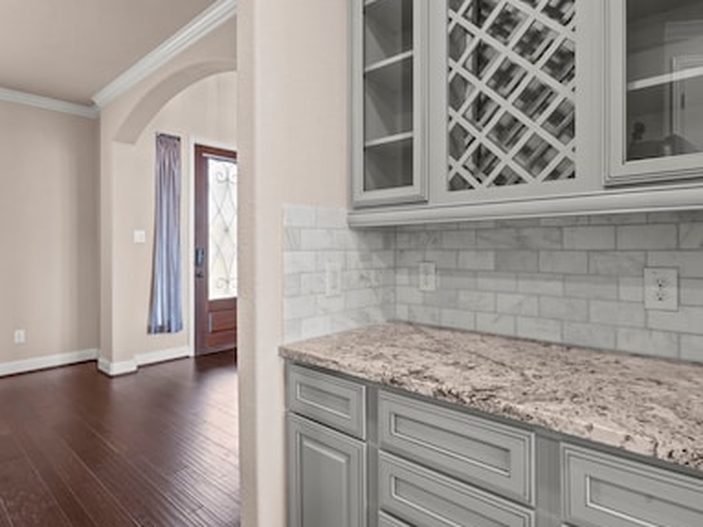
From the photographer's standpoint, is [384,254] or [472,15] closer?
[472,15]

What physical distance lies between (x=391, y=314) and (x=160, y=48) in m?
2.98

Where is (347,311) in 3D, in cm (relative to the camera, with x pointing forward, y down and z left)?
(177, 18, 1)

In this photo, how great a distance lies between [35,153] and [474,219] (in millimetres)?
4826

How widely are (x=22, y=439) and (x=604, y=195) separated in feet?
11.8

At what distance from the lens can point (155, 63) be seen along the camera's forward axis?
11.9 feet

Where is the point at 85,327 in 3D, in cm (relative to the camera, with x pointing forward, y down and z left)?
(491, 69, 292)

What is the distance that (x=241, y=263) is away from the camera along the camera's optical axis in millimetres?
1515

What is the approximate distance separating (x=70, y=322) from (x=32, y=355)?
449mm

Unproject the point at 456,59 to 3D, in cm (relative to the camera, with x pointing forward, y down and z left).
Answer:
(141, -67, -34)

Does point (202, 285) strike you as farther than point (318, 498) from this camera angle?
Yes

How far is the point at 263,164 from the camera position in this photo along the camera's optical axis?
1.44m

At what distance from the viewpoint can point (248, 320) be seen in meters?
1.49

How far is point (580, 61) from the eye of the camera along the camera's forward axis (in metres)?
1.12

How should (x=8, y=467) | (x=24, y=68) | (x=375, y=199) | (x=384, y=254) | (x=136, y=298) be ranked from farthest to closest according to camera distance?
1. (x=136, y=298)
2. (x=24, y=68)
3. (x=8, y=467)
4. (x=384, y=254)
5. (x=375, y=199)

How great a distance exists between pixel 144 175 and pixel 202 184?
0.63m

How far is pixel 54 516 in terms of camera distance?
2132mm

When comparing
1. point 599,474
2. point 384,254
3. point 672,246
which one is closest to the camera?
point 599,474

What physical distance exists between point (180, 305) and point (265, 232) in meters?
3.72

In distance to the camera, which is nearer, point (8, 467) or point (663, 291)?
point (663, 291)

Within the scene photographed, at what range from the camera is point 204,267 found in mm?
5072

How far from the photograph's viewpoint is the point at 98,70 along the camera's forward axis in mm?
3846

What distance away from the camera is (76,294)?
4.83 meters
